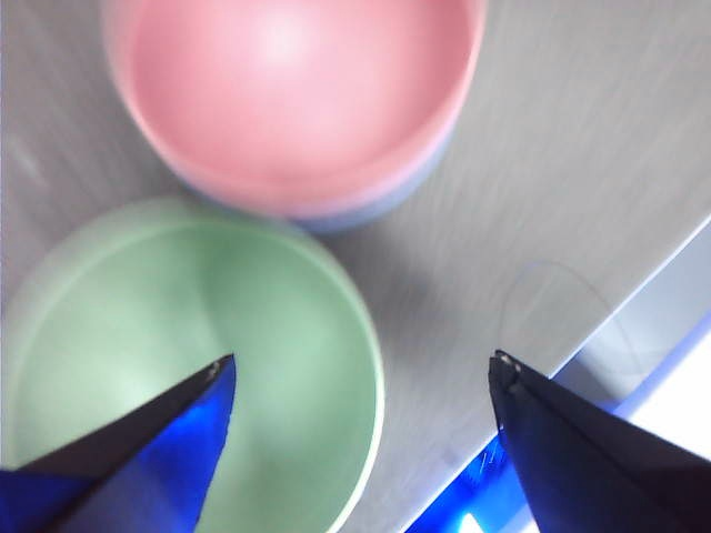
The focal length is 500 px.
Question: how much further does the gripper need to advance to be level with the green bowl @ (169, 285)
Reply in plain English.
Answer: 10.7cm from the fingertips.

Question: In which direction and by how much should the end effector translate sideways to align with the green bowl @ (169, 285)? Reply in plain English.
Answer: Best guess: 9.2cm to the left.

